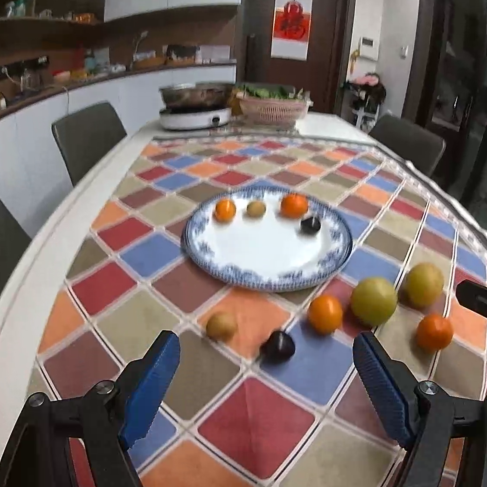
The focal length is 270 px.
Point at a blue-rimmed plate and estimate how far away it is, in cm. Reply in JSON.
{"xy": [268, 254], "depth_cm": 31.9}
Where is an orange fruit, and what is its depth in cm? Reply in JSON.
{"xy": [325, 313], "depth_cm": 23.1}
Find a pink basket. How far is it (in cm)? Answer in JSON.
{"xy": [258, 110], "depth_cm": 72.1}
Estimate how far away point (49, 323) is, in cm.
21.6
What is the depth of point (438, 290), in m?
0.249
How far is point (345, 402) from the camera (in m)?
0.192
